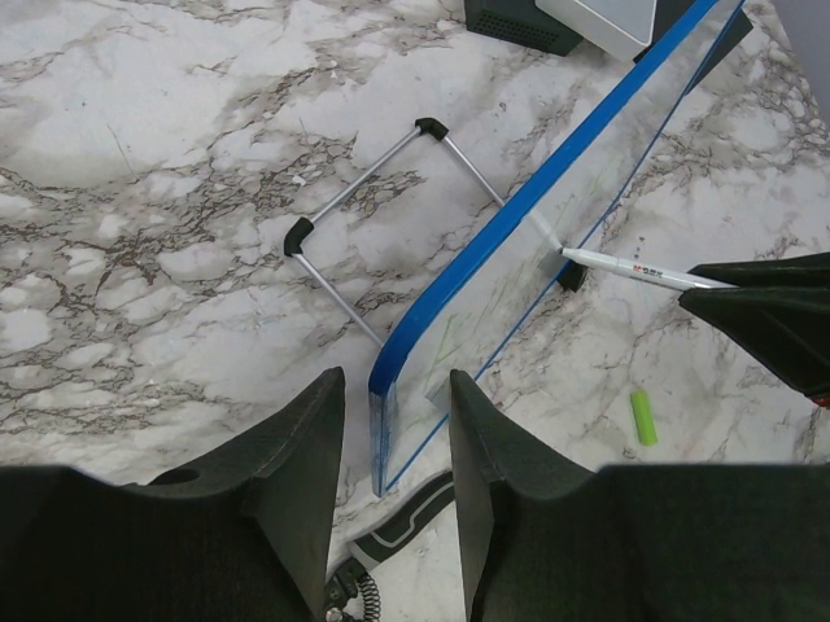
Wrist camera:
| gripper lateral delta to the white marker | right by 14 cm |
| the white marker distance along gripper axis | 10 cm |
